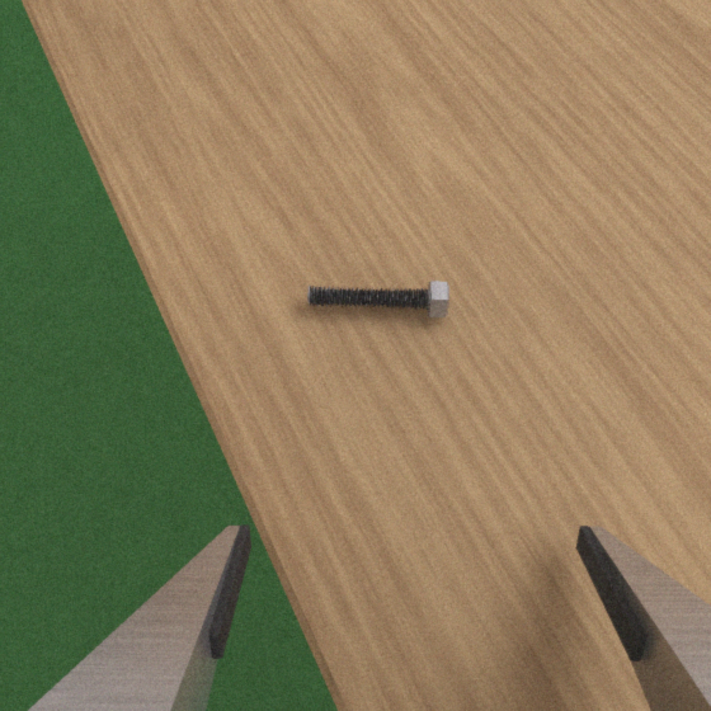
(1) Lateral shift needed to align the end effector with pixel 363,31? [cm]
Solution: Close to 1.2 centimeters to the left.
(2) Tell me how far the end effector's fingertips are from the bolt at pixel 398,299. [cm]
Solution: My estimate: 6.0 centimeters.
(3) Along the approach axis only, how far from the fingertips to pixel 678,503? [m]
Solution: Looks like 0.013 meters.
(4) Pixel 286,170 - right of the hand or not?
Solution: nope
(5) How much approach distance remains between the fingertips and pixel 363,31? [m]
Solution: 0.133 meters more.
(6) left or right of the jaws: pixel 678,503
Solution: From what I can see, right.
